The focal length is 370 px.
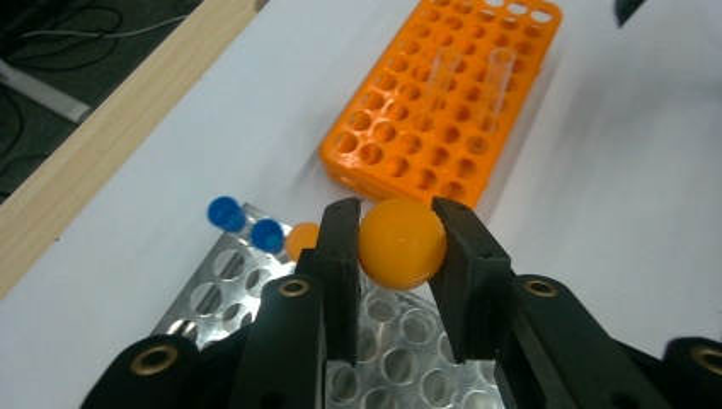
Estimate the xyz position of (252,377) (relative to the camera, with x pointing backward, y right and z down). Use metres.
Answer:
(-0.051, -0.015, 0.024)

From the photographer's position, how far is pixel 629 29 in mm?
383

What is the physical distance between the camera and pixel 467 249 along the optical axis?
77 millimetres

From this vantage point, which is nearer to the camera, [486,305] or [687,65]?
[486,305]

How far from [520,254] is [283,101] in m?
0.259

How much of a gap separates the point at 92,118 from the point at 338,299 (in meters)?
0.444

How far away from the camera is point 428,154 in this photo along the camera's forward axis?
11.25 inches

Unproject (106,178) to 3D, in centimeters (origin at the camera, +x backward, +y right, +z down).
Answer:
(-36.6, -25.4, -2.7)

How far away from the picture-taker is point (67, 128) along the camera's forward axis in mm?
1220

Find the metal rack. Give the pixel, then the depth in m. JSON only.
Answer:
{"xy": [401, 353], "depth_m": 0.203}

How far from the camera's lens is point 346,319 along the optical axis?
78mm

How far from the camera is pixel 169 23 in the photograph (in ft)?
4.563

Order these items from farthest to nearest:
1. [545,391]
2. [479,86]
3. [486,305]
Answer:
[479,86] → [486,305] → [545,391]

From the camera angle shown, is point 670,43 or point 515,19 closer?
point 515,19

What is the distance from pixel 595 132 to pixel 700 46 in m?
0.159

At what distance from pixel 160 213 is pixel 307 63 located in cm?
20.5

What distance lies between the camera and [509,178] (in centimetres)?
32.3

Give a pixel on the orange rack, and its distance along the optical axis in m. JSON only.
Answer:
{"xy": [426, 109], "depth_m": 0.298}

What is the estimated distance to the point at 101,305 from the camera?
29.4 cm
